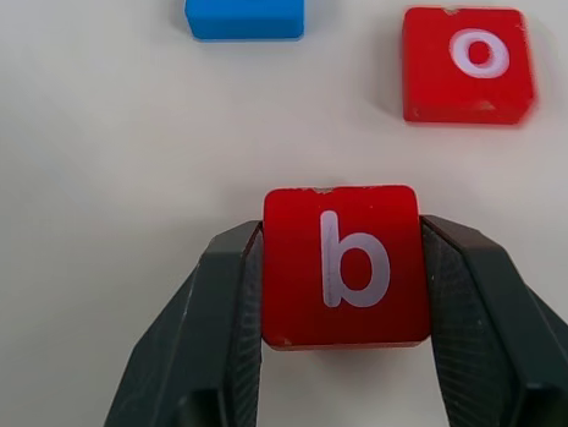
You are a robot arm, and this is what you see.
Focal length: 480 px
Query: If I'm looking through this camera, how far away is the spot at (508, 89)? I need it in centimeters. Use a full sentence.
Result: In this image, the depth of the spot at (508, 89) is roughly 12.1 cm.
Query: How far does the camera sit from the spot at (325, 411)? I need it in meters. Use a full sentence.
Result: In camera coordinates, the spot at (325, 411) has a depth of 0.106 m.
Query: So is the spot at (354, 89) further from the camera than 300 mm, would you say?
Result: No.
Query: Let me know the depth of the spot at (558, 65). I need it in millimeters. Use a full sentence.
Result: The spot at (558, 65) lies at roughly 136 mm from the camera.
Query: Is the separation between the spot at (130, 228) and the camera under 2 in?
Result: No.
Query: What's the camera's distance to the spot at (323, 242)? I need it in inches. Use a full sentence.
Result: The distance from the camera to the spot at (323, 242) is 3.8 in.
